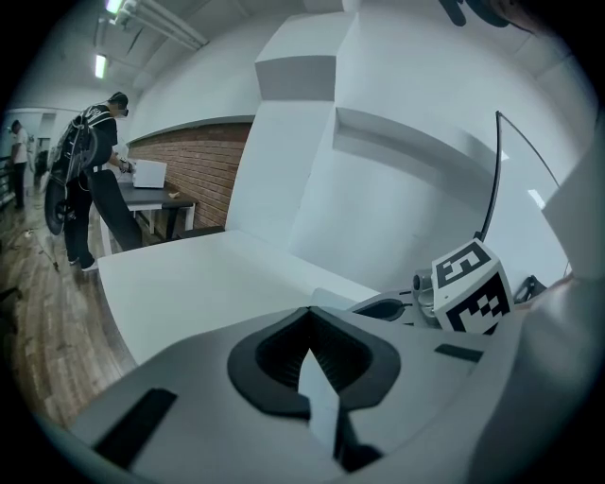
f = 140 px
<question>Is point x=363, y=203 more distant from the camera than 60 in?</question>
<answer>no</answer>
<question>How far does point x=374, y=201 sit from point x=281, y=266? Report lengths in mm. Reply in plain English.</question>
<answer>Measured in 3D, the distance from point x=281, y=266 to point x=374, y=201 is 557 mm.</answer>
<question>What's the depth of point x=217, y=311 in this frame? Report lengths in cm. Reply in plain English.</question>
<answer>The distance from the camera to point x=217, y=311 is 24.8 cm.</answer>
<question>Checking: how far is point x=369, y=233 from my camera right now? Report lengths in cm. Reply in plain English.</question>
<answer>Point x=369, y=233 has a depth from the camera of 70.9 cm.</answer>
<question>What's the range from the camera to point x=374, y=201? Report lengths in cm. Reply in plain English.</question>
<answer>Point x=374, y=201 sits 67.5 cm from the camera.</answer>
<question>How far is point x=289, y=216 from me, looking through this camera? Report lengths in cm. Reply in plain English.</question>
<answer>From the viewpoint of this photo, point x=289, y=216 is 62.4 cm away.</answer>
